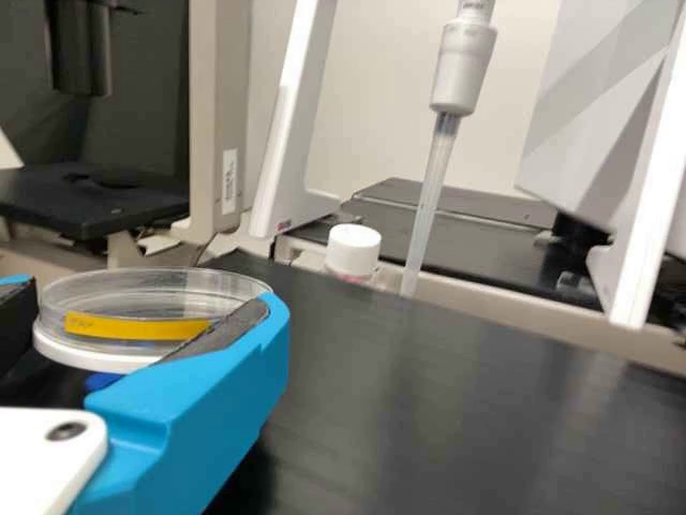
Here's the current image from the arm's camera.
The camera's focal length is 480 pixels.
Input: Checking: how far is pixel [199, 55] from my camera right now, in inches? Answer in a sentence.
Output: It's roughly 13.4in from the lens.
